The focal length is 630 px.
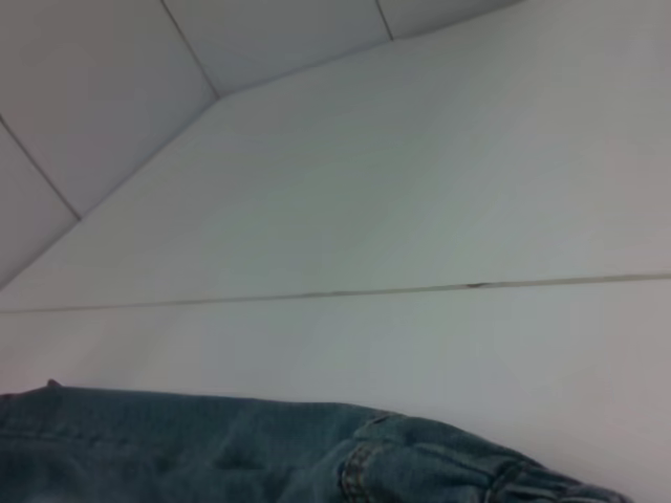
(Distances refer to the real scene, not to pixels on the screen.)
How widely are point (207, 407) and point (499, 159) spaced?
304 mm

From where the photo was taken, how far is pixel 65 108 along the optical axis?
941mm

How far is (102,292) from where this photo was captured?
698 millimetres

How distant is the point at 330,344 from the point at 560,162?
0.222 m

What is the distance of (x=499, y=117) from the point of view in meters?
0.595

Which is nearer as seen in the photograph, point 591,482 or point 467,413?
point 591,482

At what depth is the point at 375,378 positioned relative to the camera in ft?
1.224

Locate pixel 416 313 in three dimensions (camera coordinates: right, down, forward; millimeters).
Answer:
(48, 39, 406)

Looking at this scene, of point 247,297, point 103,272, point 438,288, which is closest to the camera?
point 438,288

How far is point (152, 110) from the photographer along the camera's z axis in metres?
1.064

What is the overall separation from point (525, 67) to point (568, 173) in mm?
248

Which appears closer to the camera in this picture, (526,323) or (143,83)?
(526,323)

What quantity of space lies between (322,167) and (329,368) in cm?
34.5

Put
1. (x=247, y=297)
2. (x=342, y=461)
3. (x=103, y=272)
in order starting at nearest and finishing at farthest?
(x=342, y=461), (x=247, y=297), (x=103, y=272)

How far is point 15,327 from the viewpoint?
73.7 centimetres

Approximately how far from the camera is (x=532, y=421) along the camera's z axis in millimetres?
300

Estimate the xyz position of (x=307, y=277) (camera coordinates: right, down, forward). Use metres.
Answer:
(-0.028, 0.019, 0.511)

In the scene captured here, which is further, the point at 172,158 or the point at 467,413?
the point at 172,158

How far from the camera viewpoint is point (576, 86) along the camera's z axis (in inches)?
22.63

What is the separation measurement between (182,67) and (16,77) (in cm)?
30.2

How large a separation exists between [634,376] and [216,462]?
219 mm

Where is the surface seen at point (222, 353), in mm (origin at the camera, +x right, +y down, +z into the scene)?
(-89, 75, 475)

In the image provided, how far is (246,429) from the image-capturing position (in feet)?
1.173
